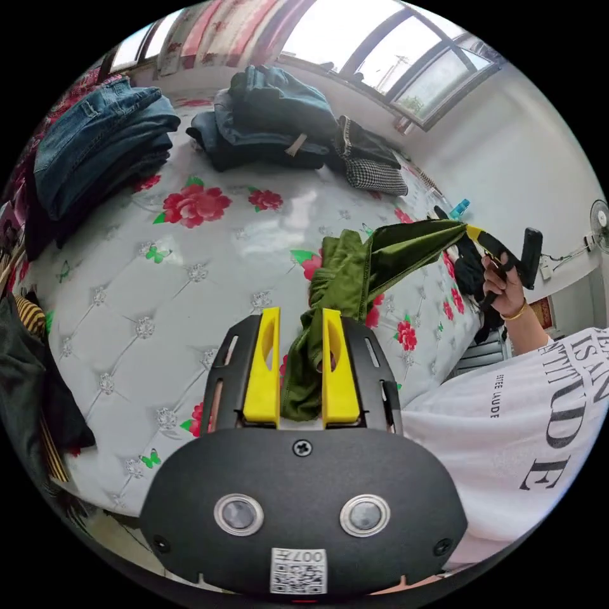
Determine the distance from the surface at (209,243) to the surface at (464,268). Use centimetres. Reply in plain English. The vector from the surface at (209,243) to the surface at (464,268) has a length of 106.8 centimeters.
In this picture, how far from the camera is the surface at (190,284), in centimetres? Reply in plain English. The camera sees the surface at (190,284) at a depth of 24.4 centimeters.
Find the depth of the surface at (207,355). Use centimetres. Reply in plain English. Measured from the camera, the surface at (207,355) is 22.5 centimeters away.
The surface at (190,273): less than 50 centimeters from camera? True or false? true
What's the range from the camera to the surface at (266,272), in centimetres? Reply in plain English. From where the picture was taken, the surface at (266,272) is about 30.0 centimeters away.
